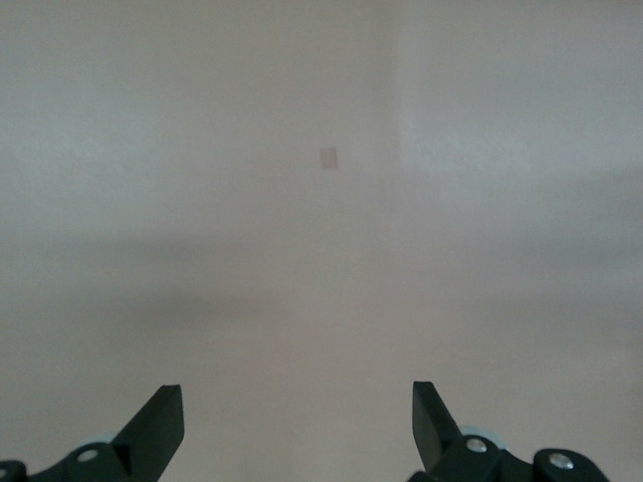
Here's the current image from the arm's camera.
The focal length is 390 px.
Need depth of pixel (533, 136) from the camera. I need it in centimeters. 54.3
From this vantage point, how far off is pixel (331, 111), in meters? 0.531
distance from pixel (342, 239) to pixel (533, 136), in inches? 12.1
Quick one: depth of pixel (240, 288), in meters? 0.568
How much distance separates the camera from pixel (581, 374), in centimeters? 60.3
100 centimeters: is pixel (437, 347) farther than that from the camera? no
